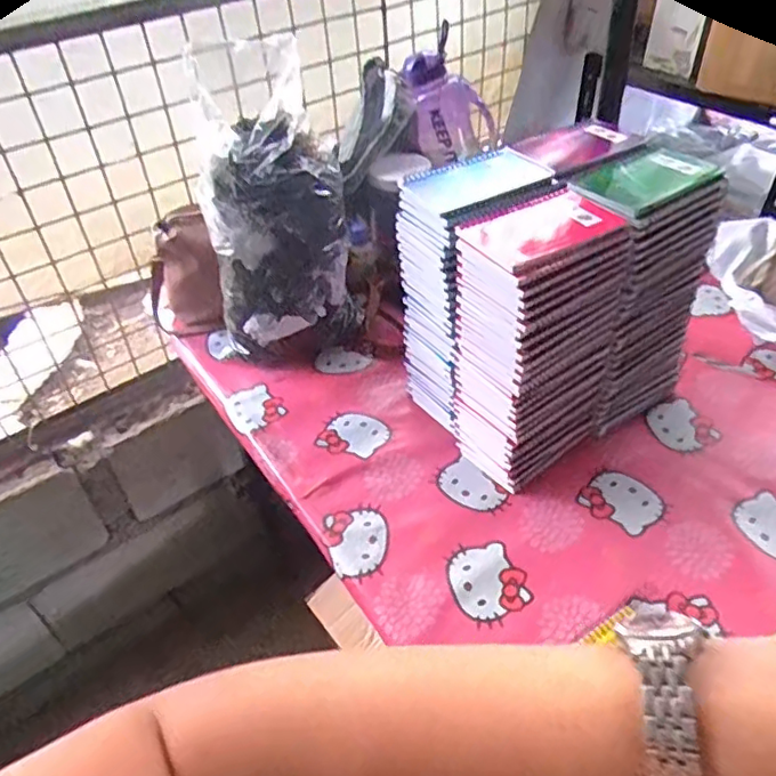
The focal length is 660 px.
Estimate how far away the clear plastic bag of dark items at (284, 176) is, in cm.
85.6
